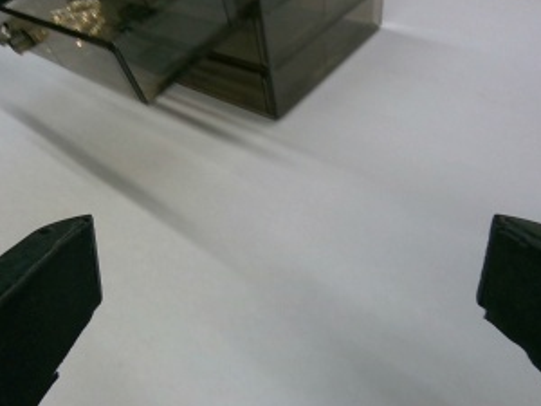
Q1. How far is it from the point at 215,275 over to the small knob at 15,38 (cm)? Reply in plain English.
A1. As the crow flies, the point at 215,275 to the small knob at 15,38 is 17.2 cm.

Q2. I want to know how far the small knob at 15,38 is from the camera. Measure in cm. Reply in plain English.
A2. The small knob at 15,38 is at a depth of 20.9 cm.

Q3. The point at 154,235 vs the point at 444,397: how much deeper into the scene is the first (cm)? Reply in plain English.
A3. The point at 154,235 is more remote from the camera than the point at 444,397 by 6.9 cm.

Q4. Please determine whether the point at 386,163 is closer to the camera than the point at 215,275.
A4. No.

